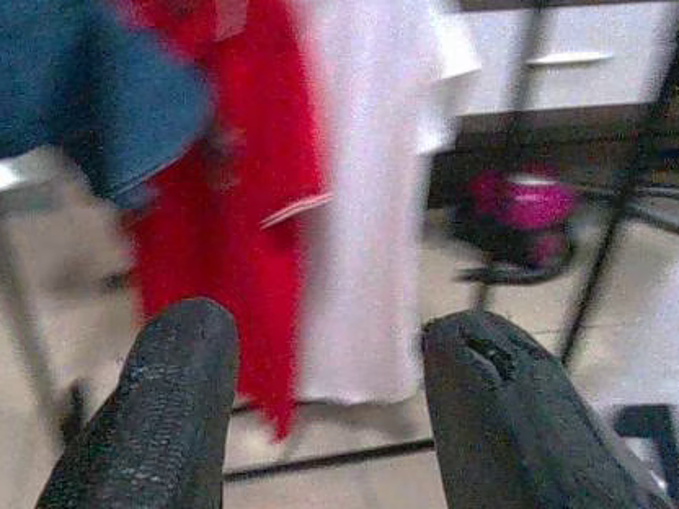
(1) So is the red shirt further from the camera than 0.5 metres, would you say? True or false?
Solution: True
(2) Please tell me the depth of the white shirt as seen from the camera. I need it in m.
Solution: ~0.791 metres
